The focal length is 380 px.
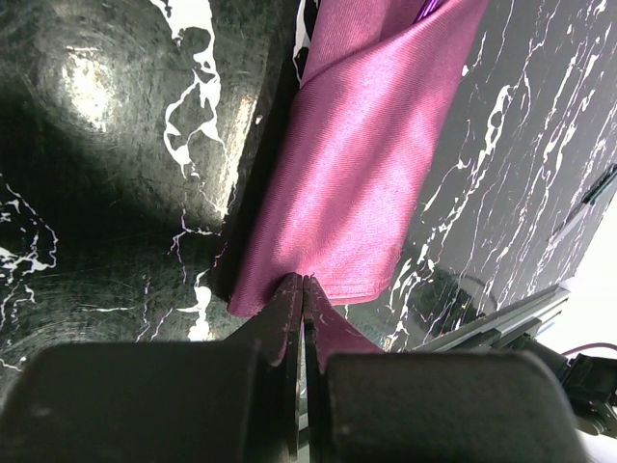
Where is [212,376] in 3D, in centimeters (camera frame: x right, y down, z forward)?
(-0.8, 1.2, 3.2)

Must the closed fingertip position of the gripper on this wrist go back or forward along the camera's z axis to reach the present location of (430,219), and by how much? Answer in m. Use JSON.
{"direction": "forward", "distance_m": 0.087}

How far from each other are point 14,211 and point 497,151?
275 millimetres

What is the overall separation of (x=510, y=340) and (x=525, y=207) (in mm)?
231

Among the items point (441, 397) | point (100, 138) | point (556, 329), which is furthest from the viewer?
point (556, 329)

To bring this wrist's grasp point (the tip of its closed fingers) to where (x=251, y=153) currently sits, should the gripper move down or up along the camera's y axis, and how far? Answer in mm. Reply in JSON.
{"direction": "up", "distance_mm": 48}

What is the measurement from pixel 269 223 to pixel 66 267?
6.4 cm

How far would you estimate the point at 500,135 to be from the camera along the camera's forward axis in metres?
0.259

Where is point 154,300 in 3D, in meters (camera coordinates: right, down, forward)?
(-0.053, 0.022, 0.128)

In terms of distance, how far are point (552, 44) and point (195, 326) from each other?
29.3 cm

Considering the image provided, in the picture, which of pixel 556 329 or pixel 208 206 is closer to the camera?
pixel 208 206

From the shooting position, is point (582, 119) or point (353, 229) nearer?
point (353, 229)

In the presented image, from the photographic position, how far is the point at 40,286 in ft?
0.337

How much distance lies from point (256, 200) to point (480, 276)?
27.4 centimetres

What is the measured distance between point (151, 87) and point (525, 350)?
55.6 cm

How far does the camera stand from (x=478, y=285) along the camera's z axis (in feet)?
1.143

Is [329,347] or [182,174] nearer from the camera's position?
[329,347]

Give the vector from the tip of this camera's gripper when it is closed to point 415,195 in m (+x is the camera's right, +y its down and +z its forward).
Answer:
(0.052, -0.038, 0.028)

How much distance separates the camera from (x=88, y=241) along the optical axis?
0.106 meters

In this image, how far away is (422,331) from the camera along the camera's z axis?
302 mm

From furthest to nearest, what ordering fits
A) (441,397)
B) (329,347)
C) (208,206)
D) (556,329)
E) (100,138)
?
(556,329)
(208,206)
(100,138)
(329,347)
(441,397)

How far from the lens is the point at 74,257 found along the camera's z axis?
10.6cm

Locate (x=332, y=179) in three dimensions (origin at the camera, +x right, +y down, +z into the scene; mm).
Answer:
(8, -21, 140)

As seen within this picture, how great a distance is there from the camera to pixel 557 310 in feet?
2.342

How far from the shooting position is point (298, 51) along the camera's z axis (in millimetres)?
128

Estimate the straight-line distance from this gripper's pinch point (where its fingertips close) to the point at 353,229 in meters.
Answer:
0.031

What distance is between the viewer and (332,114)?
12.9 cm
